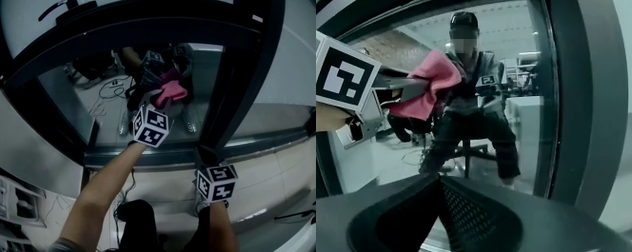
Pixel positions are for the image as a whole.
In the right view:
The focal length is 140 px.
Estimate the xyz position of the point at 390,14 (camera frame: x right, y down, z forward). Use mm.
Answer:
(-189, -267, 237)

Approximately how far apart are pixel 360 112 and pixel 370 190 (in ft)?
0.368

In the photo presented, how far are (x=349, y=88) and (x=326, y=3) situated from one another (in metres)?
0.379

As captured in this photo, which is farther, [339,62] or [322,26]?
[322,26]

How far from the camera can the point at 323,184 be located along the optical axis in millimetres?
439

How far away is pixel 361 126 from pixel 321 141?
602 mm

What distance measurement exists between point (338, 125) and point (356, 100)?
0.066 meters

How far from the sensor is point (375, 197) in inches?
2.41

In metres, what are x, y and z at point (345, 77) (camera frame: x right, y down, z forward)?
(-0.125, -0.045, 0.100)

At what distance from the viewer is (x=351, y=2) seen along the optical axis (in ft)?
0.518

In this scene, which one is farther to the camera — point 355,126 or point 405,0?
point 405,0

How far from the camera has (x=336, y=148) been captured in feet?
1.714

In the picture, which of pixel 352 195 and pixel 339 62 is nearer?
pixel 352 195

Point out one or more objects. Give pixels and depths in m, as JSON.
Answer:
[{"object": "cloth", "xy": [437, 70], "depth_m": 0.220}]

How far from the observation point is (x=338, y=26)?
0.210 m

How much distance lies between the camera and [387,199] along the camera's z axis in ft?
0.206

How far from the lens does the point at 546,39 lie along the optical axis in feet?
0.744

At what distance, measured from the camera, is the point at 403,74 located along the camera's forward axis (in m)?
0.222
